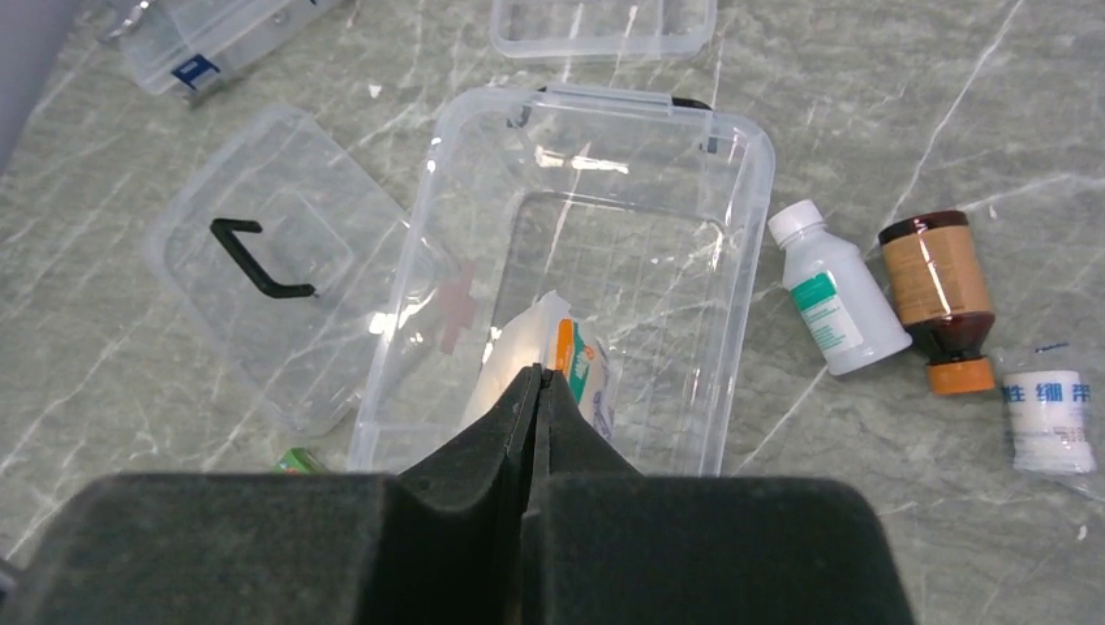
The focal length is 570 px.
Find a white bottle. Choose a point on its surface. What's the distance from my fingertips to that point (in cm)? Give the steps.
Where the fingertips would meet: pixel (540, 381), depth ≈ 14.9 cm
White bottle: pixel (850, 318), depth ≈ 30.7 cm
Ahead = object depth − fingertip depth = 30.7 − 14.9 = 15.8 cm
Right of the fingertips ≈ 16.3 cm
Down from the fingertips ≈ -1.4 cm
Distance = √(ahead² + right² + down²) = √(15.8² + 16.3² + (-1.4)²) = 22.7 cm
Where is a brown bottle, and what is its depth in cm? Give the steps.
Location: (941, 298)
Opposite edges: (918, 217), (967, 392)
Size in pixels = √((967 − 918)² + (392 − 217)²) = 182 px
Physical size ≈ 9.9 cm
Distance = focal length × physical size ÷ size in pixels = 570 × 9.9 ÷ 182 = 31.0 cm
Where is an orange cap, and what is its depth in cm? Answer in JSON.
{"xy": [964, 376], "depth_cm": 29.9}
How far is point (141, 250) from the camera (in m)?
0.455
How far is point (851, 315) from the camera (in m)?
0.307
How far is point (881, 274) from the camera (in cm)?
34.9
